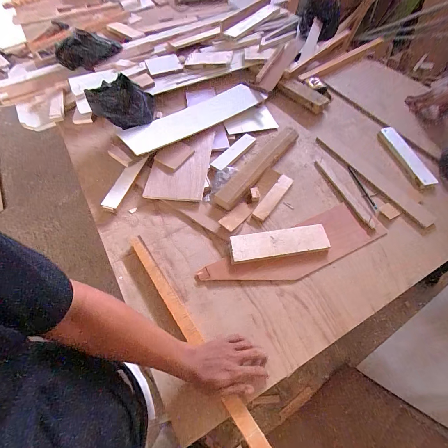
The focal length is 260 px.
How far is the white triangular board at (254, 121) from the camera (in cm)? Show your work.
Edges: (224, 124), (272, 116)
Physical size ≈ 17.2 cm
Size in pixels = sqrt((272 - 224)^2 + (124 - 116)^2) = 49 px
Depth = focal length * physical size / size in pixels = 260 * 17.2 / 49 = 91.3 cm
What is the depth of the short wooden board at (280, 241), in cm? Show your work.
Edges: (230, 250), (327, 235)
Physical size ≈ 24.8 cm
Size in pixels = sqrt((327 - 230)^2 + (250 - 235)^2) = 98 px
Depth = focal length * physical size / size in pixels = 260 * 24.8 / 98 = 65.8 cm
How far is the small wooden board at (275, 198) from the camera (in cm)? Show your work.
Edges: (289, 177), (255, 219)
Physical size ≈ 15.4 cm
Size in pixels = sqrt((289 - 255)^2 + (219 - 177)^2) = 54 px
Depth = focal length * physical size / size in pixels = 260 * 15.4 / 54 = 74.1 cm
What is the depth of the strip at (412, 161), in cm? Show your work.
Edges: (382, 128), (431, 186)
Physical size ≈ 23.7 cm
Size in pixels = sqrt((431 - 382)^2 + (186 - 128)^2) = 76 px
Depth = focal length * physical size / size in pixels = 260 * 23.7 / 76 = 81.1 cm
